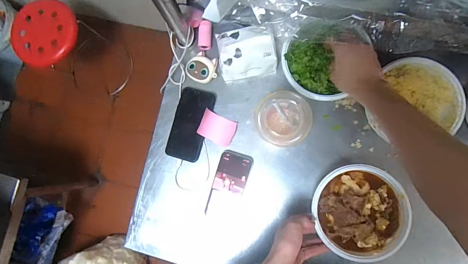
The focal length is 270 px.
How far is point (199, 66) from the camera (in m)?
0.592
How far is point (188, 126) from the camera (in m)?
0.601
